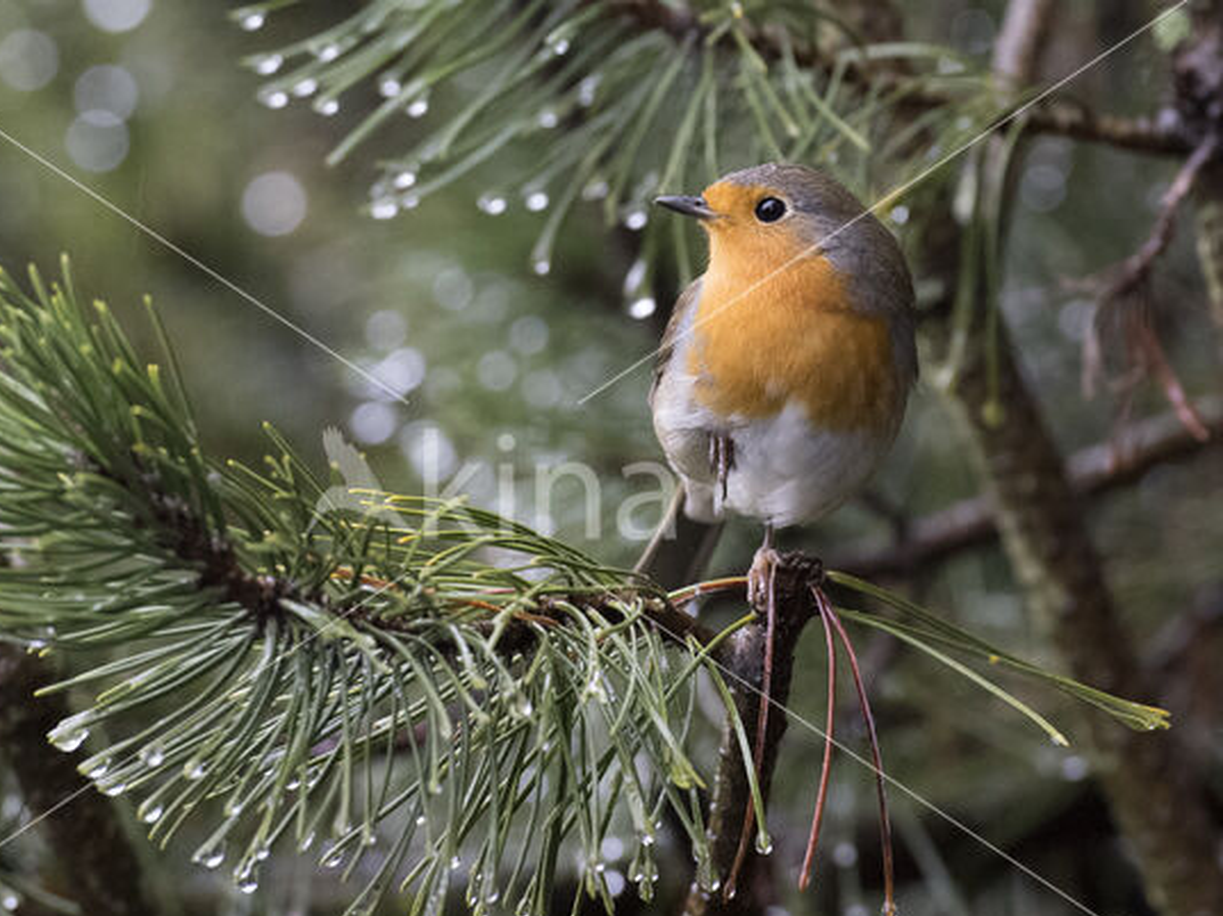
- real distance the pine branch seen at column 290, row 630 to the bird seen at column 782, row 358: 16.7 cm
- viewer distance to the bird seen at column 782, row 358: 49.4 cm
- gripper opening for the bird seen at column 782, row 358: 6.2 cm
